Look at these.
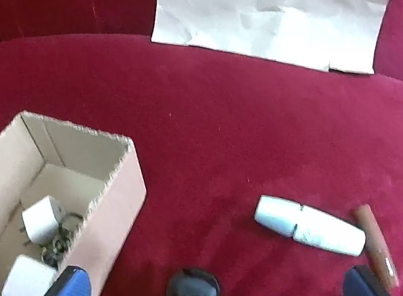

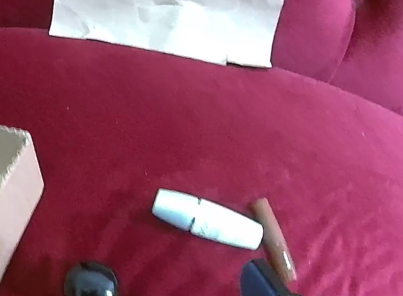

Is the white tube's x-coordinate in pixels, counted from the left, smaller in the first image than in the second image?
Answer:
no
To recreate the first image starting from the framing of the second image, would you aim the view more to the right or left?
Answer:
left
